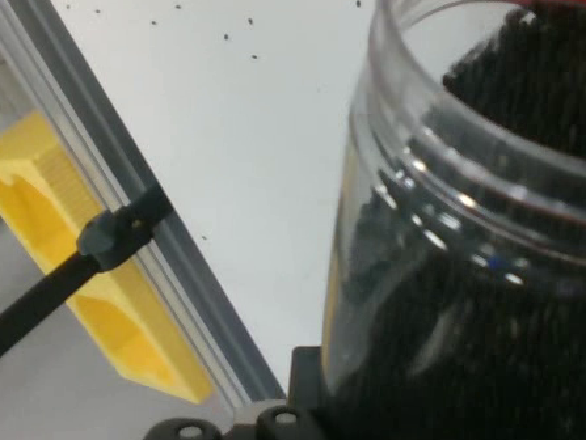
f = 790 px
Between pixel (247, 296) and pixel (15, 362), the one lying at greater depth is pixel (15, 362).
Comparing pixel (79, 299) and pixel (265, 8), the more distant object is pixel (79, 299).
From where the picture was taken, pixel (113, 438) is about 1193 millimeters away.
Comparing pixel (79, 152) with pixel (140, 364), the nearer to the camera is pixel (79, 152).
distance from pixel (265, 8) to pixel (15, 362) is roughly 1261 millimeters
